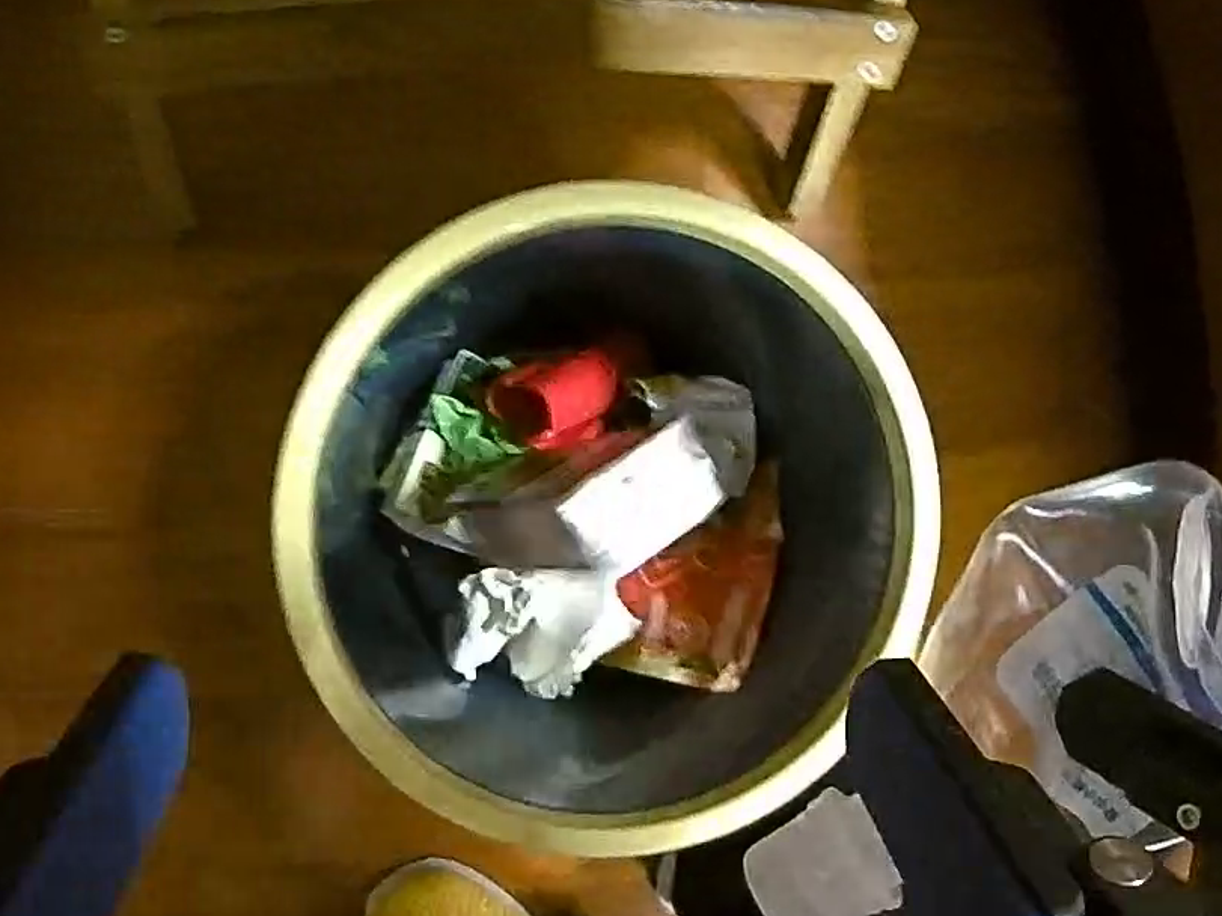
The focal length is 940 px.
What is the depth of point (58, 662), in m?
0.518
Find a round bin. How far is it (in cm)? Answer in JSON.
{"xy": [630, 766], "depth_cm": 36.8}
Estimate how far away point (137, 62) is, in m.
0.398
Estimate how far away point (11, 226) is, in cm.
52.1
